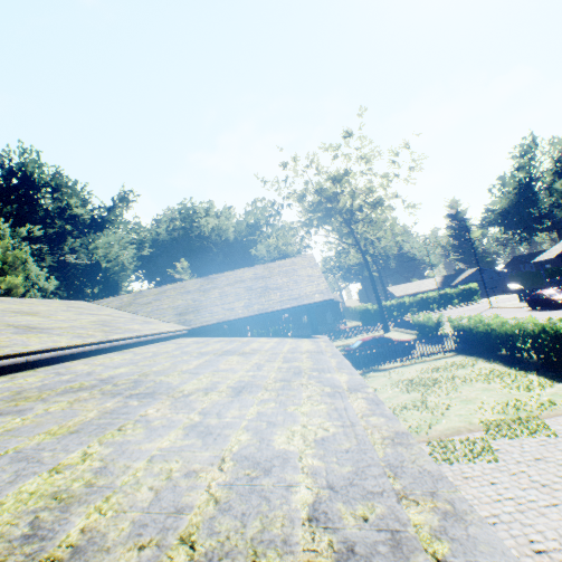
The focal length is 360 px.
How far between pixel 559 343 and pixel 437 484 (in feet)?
54.8

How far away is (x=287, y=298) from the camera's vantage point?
36.8 ft

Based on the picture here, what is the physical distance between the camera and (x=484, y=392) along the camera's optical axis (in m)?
13.8

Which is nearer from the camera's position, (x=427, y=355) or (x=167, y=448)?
(x=167, y=448)

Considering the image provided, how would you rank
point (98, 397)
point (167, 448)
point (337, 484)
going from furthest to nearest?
1. point (98, 397)
2. point (167, 448)
3. point (337, 484)

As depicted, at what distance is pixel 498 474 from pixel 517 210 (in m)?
86.8

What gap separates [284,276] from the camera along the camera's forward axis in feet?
44.9

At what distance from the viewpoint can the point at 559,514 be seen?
659cm

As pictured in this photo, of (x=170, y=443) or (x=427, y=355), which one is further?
(x=427, y=355)

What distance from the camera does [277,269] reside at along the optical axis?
48.8 feet

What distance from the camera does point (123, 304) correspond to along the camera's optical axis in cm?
1496

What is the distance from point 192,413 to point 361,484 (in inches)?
55.4

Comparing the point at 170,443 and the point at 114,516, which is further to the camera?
the point at 170,443

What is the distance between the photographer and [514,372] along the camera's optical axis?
603 inches

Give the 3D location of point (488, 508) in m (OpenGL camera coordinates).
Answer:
(3.90, -4.25, -7.14)

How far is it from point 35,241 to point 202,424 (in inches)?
1771

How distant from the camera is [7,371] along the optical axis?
4.28 meters

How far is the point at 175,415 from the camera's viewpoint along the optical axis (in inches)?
101

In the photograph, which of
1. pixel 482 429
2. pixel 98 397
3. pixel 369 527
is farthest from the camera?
pixel 482 429

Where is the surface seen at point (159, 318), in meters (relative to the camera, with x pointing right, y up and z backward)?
(-4.09, -1.23, -12.09)

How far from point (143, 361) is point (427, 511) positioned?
4.71 metres

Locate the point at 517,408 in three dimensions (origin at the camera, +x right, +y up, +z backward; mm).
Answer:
(7327, -3894, -11506)

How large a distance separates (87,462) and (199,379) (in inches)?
83.2
